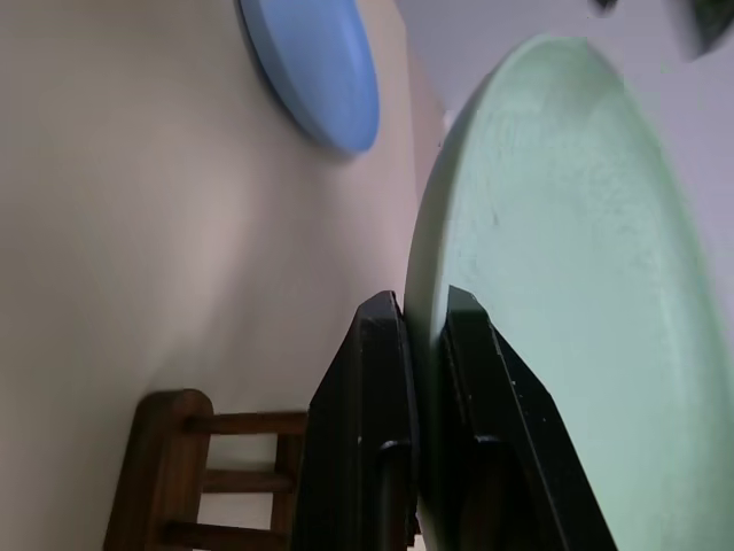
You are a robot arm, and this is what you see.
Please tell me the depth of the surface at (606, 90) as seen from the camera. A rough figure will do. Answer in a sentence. As far as I can tell, the surface at (606, 90) is 16 centimetres from the camera.
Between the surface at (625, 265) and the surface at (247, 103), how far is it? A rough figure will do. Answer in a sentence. Measured in 3D, the distance from the surface at (247, 103) to the surface at (625, 265) is 23 centimetres.
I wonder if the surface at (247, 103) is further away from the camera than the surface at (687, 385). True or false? true
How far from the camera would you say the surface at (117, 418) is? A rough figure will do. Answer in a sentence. As far as I can tell, the surface at (117, 418) is 17 centimetres from the camera.
